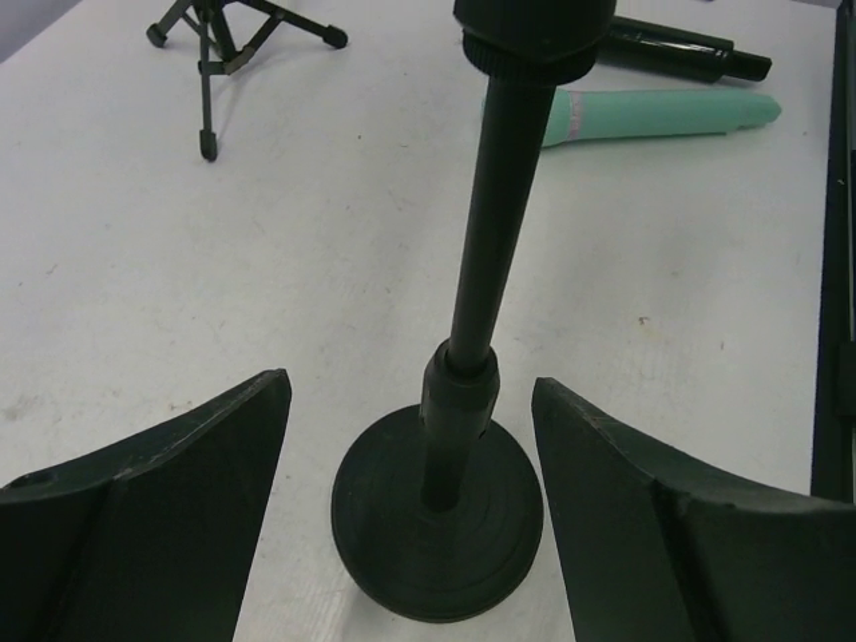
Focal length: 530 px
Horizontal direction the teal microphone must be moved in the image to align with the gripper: left.
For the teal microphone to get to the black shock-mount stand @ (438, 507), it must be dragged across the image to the left.
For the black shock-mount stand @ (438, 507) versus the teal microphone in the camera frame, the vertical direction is down.
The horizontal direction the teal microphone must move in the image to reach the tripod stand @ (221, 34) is left.
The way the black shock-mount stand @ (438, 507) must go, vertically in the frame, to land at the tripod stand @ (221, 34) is up.
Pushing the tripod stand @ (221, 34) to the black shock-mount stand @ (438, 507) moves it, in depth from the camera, closer
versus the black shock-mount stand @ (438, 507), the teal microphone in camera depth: farther
